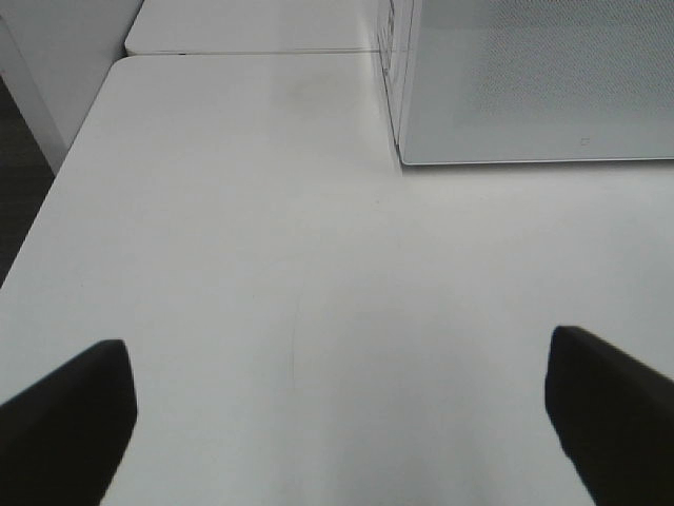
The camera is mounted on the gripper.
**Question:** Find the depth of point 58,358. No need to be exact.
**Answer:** Point 58,358 appears at a camera distance of 399 mm.

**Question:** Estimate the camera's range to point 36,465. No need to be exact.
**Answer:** Point 36,465 has a depth from the camera of 85 mm.

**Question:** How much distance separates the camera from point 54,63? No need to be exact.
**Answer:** The distance from the camera to point 54,63 is 547 mm.

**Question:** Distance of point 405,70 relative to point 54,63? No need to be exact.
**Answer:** Between point 54,63 and point 405,70, the distance is 366 mm.

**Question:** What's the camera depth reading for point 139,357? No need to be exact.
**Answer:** From the viewpoint of this photo, point 139,357 is 400 mm away.

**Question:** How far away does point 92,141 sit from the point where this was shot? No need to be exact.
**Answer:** Judging by eye, point 92,141 is 579 mm from the camera.

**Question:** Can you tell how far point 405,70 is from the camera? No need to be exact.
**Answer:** The scene depth at point 405,70 is 471 mm.

